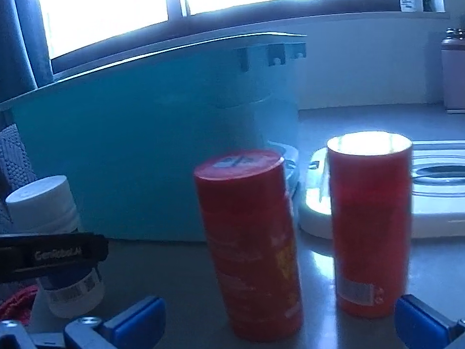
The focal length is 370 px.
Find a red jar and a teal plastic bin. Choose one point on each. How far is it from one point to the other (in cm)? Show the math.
Red jar: at (243, 200), depth ≈ 17.9 cm
Teal plastic bin: at (128, 129), depth ≈ 27.5 cm
Difference in the image plane ≈ 12.2 cm
Depth difference = 27.5 − 17.9 = 9.6 cm
Total distance = √(difference in the image plane² + depth difference²) = √(12.2² + 9.6²) = 15.5 cm
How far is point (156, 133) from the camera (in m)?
0.272
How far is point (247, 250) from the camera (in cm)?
19.0
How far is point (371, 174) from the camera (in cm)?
18.3
